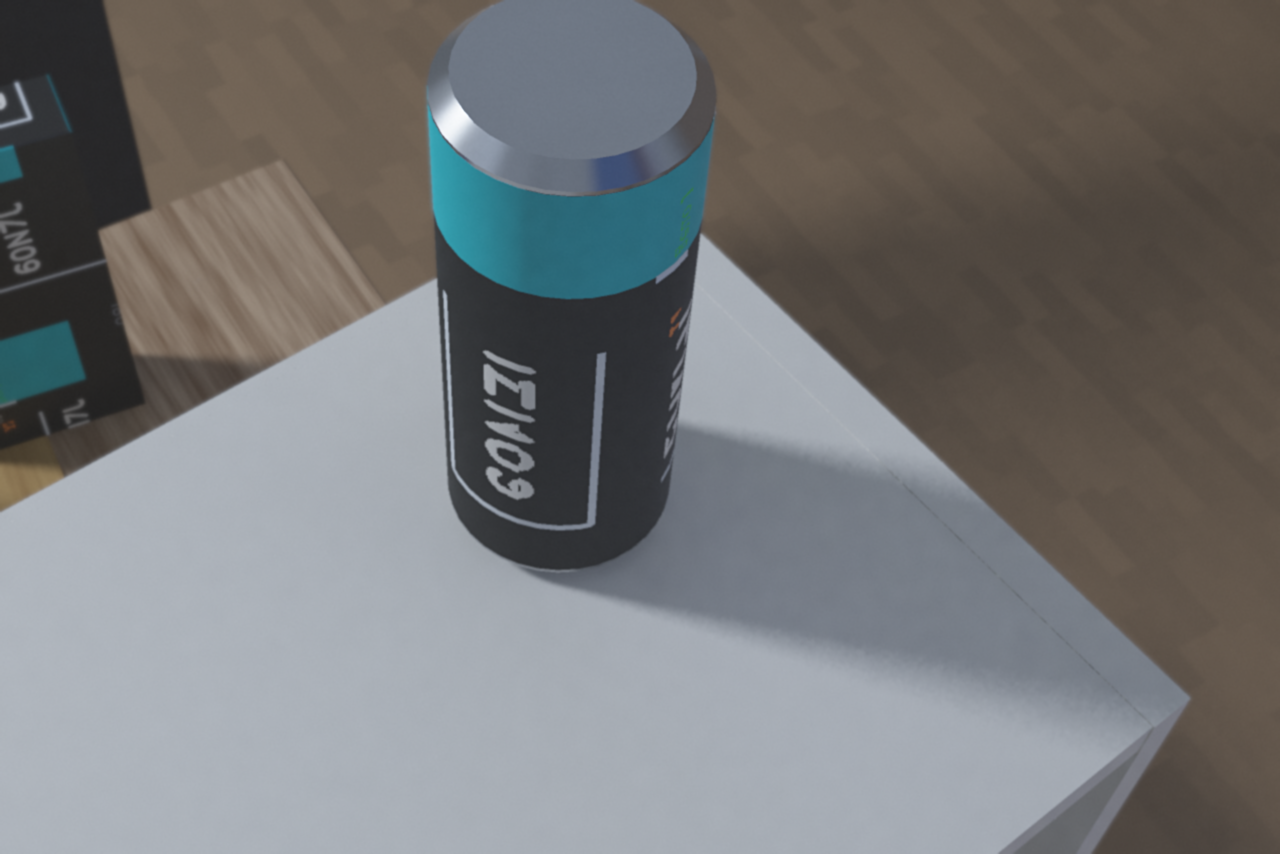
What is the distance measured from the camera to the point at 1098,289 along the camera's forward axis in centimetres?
181.8

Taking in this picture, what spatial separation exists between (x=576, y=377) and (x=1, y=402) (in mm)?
587

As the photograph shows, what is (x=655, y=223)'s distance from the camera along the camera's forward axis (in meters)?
0.329

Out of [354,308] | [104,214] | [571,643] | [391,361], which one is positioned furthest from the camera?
[104,214]

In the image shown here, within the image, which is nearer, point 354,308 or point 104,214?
point 354,308

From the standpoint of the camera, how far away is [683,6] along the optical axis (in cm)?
203.5

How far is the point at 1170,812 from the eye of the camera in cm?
148.2

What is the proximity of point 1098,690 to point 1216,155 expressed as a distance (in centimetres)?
165.3

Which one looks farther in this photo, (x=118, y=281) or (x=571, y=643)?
(x=118, y=281)

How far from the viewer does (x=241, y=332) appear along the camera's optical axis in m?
0.948

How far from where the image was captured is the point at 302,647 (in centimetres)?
40.6

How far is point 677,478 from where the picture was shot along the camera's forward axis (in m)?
0.439

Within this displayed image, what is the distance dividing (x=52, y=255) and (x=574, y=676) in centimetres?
49.2

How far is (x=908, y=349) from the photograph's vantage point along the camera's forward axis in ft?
5.766

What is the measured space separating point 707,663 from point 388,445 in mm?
96

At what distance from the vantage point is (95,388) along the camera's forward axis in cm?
88.8

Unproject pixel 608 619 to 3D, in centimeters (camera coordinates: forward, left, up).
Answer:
(41.4, 0.7, -4.4)

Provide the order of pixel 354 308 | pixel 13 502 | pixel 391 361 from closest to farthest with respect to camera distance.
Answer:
pixel 391 361 < pixel 13 502 < pixel 354 308

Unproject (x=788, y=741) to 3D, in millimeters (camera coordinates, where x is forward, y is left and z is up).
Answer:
(399, -33, -69)

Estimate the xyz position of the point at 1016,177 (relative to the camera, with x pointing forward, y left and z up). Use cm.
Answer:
(190.5, -39.7, 26.3)

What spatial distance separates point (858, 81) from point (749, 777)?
5.457 ft

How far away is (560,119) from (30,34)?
1.098 metres

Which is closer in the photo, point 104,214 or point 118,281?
point 118,281
